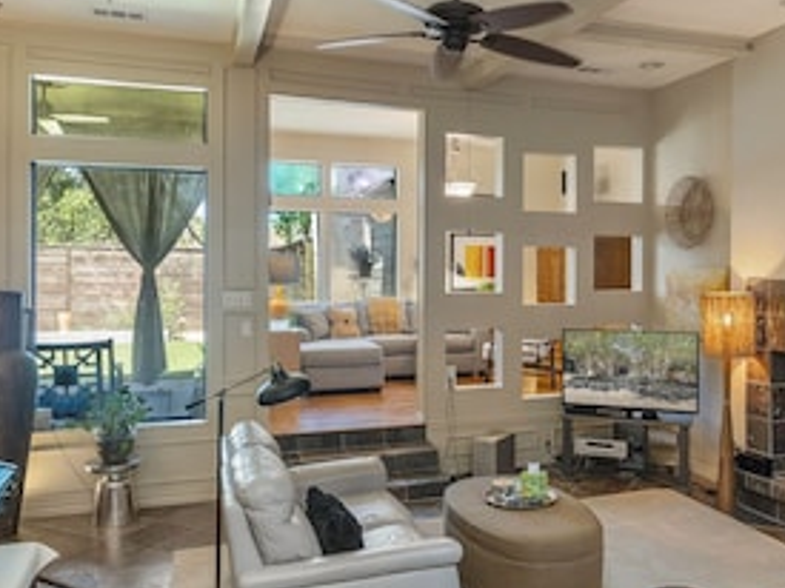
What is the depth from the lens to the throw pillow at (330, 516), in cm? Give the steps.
Edges: (316, 486), (346, 554)
Actual span parallel to the image plane ≈ 31.2 cm
Span in pixels = √((346 - 316)² + (554 - 486)²) = 74 px
Focal length ≈ 740 px
Depth = focal length · actual span / span in pixels = 740 · 31.2 / 74 = 312.0 cm
